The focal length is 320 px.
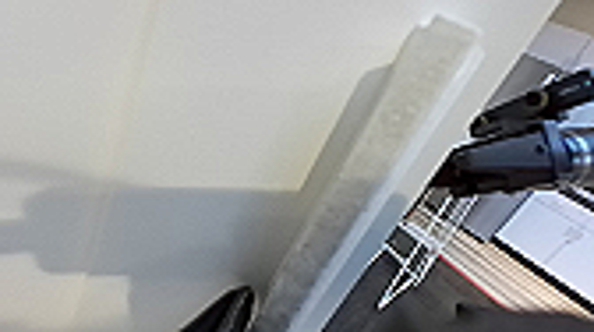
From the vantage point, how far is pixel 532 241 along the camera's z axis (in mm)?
3200

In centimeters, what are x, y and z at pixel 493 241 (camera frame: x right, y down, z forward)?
(219.2, 73.2, 345.6)

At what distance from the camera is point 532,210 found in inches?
126.30

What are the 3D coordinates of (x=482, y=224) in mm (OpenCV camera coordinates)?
(1942, 504, 3236)

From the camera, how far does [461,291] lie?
7.367ft

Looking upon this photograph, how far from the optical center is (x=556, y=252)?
3.057 meters

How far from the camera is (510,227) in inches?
131.42

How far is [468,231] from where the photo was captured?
11.090 feet

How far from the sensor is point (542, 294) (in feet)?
9.247

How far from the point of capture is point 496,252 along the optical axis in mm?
3255

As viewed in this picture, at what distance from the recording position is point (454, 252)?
2787 mm
